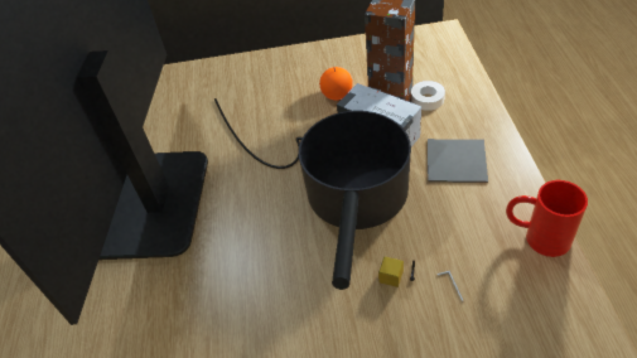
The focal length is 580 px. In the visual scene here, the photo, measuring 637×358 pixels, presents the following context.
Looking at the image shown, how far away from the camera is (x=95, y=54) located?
2.535ft

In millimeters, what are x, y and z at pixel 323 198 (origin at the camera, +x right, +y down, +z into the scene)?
(9, 29, 856)

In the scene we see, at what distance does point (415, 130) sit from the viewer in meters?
0.977

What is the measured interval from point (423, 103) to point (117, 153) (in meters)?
0.526

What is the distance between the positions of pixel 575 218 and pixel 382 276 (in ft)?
0.888

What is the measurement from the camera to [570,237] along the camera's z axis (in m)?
0.788

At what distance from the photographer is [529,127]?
2005 millimetres

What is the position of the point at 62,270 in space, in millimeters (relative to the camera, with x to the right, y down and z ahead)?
(-296, 106, 687)

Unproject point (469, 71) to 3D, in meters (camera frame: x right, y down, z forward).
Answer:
(0.296, -0.209, 1.116)

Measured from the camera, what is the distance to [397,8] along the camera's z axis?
3.029 feet

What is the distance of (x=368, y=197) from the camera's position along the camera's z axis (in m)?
0.830

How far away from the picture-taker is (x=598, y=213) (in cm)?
173.0

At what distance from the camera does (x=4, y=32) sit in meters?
0.605

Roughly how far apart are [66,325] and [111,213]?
171 mm

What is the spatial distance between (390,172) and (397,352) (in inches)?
12.44

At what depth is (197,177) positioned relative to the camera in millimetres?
983
